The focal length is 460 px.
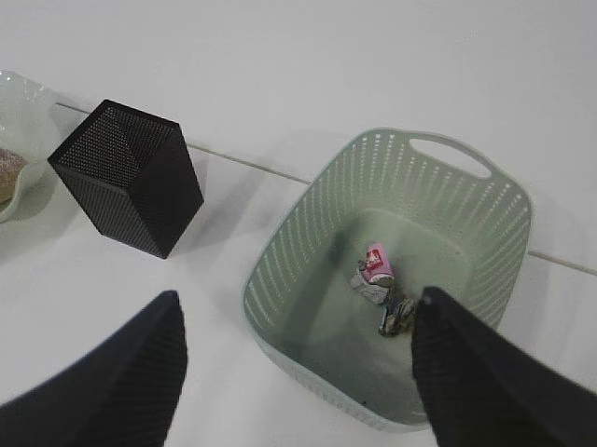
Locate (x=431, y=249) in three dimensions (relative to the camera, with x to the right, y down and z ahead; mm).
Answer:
(119, 39, 416)

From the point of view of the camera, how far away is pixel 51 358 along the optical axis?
36.6 centimetres

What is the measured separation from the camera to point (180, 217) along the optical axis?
41.8 centimetres

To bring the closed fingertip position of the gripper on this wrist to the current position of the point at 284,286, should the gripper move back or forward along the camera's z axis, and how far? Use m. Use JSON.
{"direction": "forward", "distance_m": 0.251}

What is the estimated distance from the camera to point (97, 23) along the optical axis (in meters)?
0.617

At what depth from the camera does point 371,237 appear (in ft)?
1.389

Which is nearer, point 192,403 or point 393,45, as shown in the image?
point 192,403

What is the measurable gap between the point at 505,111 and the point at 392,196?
7.54 inches

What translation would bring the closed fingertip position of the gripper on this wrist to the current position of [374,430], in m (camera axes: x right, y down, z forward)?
(0.054, 0.137, 0.210)

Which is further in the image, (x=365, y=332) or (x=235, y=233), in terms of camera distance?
(x=235, y=233)

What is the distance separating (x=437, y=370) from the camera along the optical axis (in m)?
0.102

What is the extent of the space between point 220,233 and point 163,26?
336 millimetres

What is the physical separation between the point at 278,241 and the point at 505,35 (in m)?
0.443

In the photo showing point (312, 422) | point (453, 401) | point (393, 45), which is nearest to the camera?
point (453, 401)

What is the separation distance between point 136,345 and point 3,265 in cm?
40.3

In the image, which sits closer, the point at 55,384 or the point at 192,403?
the point at 55,384

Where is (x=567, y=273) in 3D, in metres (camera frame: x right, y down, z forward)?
(0.234, 0.059, 0.403)

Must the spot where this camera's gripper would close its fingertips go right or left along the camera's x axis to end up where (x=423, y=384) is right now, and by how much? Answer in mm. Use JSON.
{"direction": "right", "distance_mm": 31}

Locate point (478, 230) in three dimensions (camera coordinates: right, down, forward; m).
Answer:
(0.154, 0.021, 0.395)

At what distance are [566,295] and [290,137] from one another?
300 mm

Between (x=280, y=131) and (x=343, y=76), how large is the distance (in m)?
0.114

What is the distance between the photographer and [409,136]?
376mm

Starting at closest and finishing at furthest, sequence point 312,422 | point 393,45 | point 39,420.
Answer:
point 39,420, point 312,422, point 393,45

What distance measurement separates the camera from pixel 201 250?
0.421 metres

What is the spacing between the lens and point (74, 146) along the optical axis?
36.4cm

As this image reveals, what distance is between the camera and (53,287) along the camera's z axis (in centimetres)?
40.2

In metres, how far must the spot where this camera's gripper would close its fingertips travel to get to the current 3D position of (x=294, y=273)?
0.264
